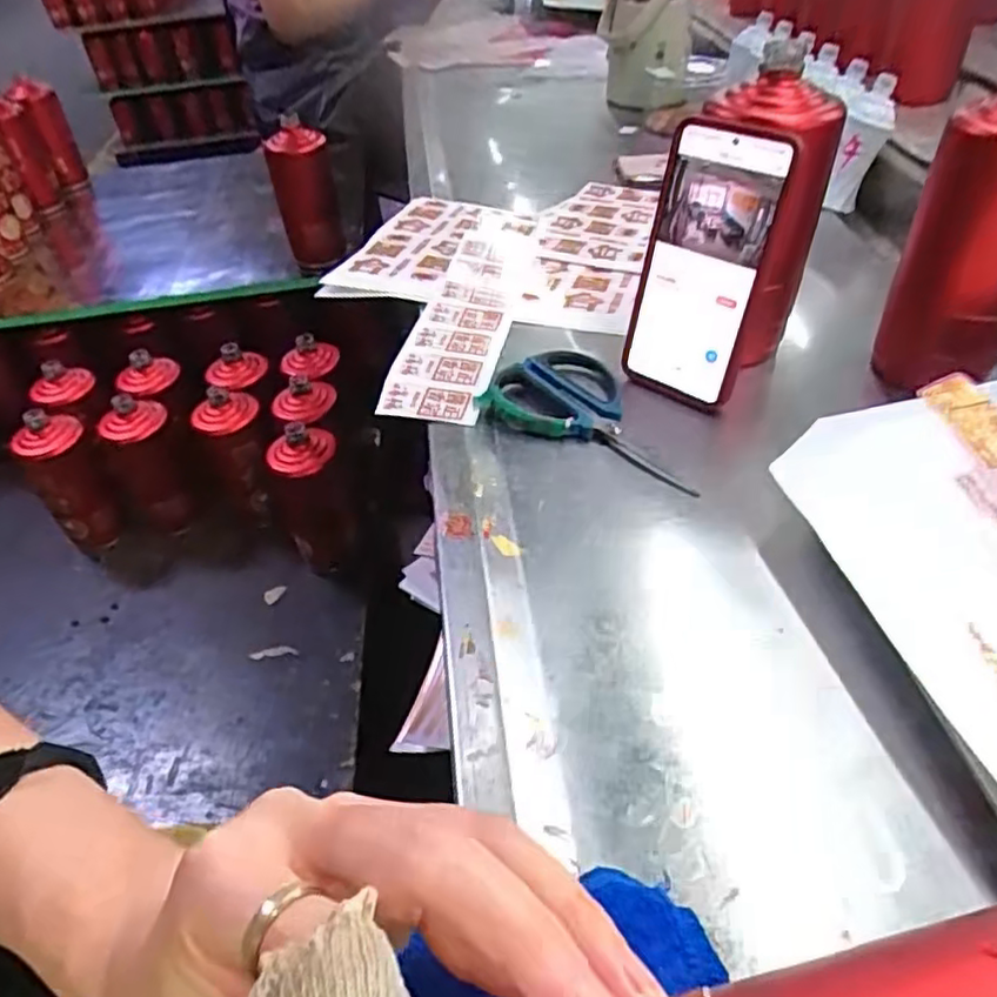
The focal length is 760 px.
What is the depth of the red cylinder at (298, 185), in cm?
108.1
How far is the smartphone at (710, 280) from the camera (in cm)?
49.4
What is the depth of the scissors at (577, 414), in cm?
50.7
